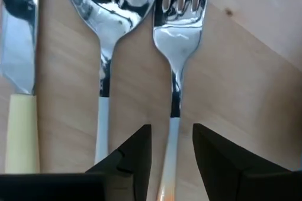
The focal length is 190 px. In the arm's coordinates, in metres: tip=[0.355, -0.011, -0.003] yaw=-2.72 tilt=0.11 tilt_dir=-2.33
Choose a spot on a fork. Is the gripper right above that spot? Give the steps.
Fork: at (177, 47)
Where the gripper would land: (169, 128)
Gap right in the image ≈ 0.004 m
Gap up in the image ≈ 0.045 m
Image right, in the arm's axes = (cos(yaw), sin(yaw)) = (cos(-2.72), sin(-2.72)) = (-0.912, -0.409)
Image up, in the arm's axes = (-sin(yaw), cos(yaw)) = (0.409, -0.912)
Move = gap right * image right + gap up * image up = 0.004 * (-0.912, -0.409) + 0.045 * (0.409, -0.912) = (0.015, -0.043) m
Target = tip + move = (0.355, -0.011) + (0.015, -0.043) = (0.370, -0.054) m
Length of the move = sqrt(0.015^2 + (-0.043)^2) = 0.046 m
Lined up (within 0.02 m)? 0.046 >= 0.02, so no
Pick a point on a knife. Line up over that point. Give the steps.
Knife: at (17, 76)
Where the gripper would land: (169, 128)
Gap right in the image ≈ -0.077 m
Gap up in the image ≈ 0.033 m
Image right, in the arm's axes = (cos(yaw), sin(yaw)) = (cos(-2.72), sin(-2.72)) = (-0.912, -0.409)
Image up, in the arm's axes = (-sin(yaw), cos(yaw)) = (0.409, -0.912)
Move = gap right * image right + gap up * image up = -0.077 * (-0.912, -0.409) + 0.033 * (0.409, -0.912) = (0.084, 0.001) m
Target = tip + move = (0.355, -0.011) + (0.084, 0.001) = (0.439, -0.010) m
Length of the move = sqrt(0.084^2 + 0.001^2) = 0.084 m
Lined up before moving (within 0.02 m)? 0.084 >= 0.02, so no
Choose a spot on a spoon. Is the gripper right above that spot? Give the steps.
Spoon: at (106, 47)
Where the gripper would land: (169, 128)
Gap right in the image ≈ -0.032 m
Gap up in the image ≈ 0.045 m
Image right, in the arm's axes = (cos(yaw), sin(yaw)) = (cos(-2.72), sin(-2.72)) = (-0.912, -0.409)
Image up, in the arm's axes = (-sin(yaw), cos(yaw)) = (0.409, -0.912)
Move = gap right * image right + gap up * image up = -0.032 * (-0.912, -0.409) + 0.045 * (0.409, -0.912) = (0.048, -0.028) m
Target = tip + move = (0.355, -0.011) + (0.048, -0.028) = (0.403, -0.039) m
Length of the move = sqrt(0.048^2 + (-0.028)^2) = 0.056 m
Lined up (within 0.02 m)? 0.056 >= 0.02, so no
